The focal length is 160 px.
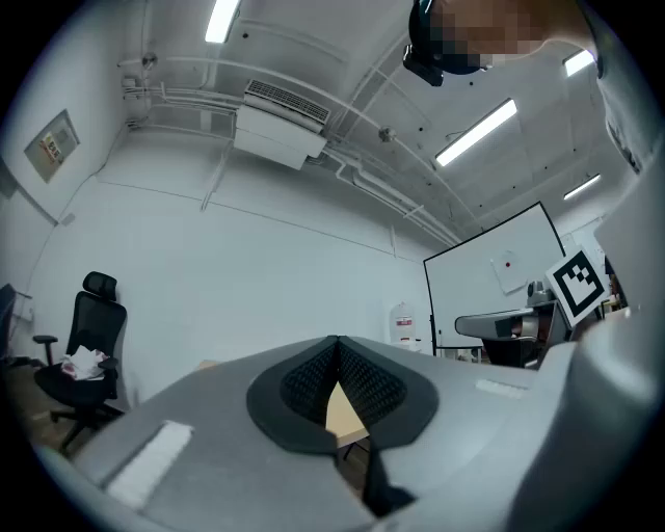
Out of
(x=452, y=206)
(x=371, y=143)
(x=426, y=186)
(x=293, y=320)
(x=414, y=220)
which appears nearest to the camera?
(x=293, y=320)

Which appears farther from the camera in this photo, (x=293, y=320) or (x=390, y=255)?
(x=390, y=255)

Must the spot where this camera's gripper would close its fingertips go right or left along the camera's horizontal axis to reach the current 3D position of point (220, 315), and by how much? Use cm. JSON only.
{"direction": "left", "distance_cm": 87.0}

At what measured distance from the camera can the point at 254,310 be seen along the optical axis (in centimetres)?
115.1

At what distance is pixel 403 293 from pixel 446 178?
2387 mm

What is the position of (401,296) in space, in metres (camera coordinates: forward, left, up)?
(2.102, -0.961, -0.477)

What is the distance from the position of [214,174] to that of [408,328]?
2700 millimetres

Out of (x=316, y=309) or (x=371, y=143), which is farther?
(x=371, y=143)

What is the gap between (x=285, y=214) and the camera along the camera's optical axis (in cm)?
157.4

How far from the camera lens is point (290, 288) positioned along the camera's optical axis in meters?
1.36

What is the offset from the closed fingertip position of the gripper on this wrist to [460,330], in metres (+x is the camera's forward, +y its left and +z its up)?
(0.053, -0.158, -0.036)

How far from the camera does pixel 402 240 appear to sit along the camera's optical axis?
2.57 metres

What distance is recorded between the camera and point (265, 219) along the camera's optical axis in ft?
4.73

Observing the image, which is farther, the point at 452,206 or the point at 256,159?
the point at 452,206

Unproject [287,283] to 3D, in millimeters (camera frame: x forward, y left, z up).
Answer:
(1365, 419, -179)

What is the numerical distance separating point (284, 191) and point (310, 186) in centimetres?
38.5

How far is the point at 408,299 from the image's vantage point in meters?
2.17

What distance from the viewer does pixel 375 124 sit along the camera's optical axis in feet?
3.99

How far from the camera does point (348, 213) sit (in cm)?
207.5

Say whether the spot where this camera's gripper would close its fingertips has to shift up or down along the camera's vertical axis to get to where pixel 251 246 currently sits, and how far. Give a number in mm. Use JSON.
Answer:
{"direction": "up", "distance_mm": 200}

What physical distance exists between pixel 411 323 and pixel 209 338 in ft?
6.54

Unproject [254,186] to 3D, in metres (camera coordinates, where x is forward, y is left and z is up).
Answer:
(1.485, 0.862, 0.829)

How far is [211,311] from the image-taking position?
0.98 meters

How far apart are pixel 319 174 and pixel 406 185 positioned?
4.380ft

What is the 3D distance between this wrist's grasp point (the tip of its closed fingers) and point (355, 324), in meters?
1.61

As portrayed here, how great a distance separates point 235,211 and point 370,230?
5.629ft

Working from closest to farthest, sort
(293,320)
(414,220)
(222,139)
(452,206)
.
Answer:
(293,320), (222,139), (414,220), (452,206)
